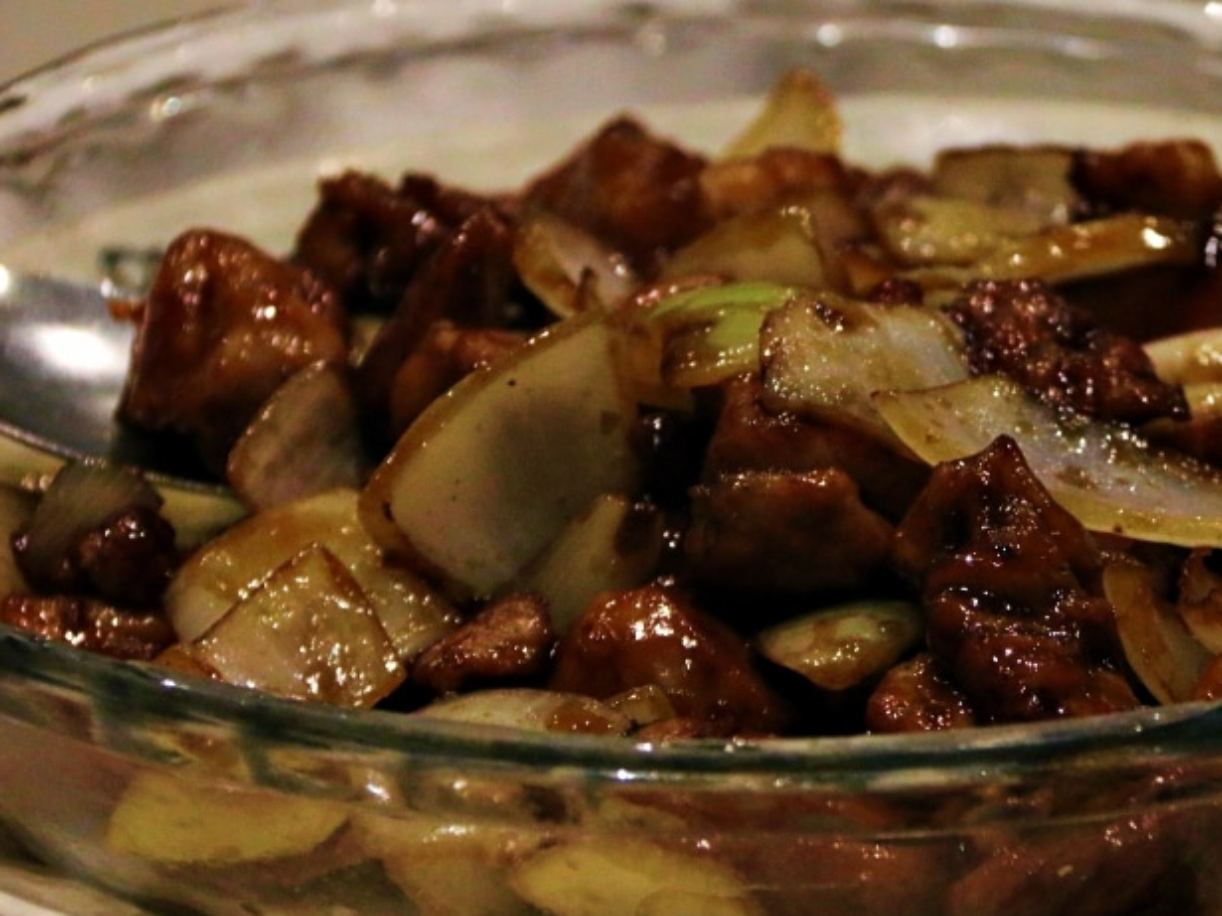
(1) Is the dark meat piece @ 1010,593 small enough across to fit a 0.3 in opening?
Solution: no
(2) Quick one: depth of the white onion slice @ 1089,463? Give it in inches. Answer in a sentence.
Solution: From the viewpoint of this photo, the white onion slice @ 1089,463 is 13.8 in away.
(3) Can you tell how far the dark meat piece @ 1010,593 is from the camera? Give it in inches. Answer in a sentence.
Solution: As far as I can tell, the dark meat piece @ 1010,593 is 12.9 in from the camera.
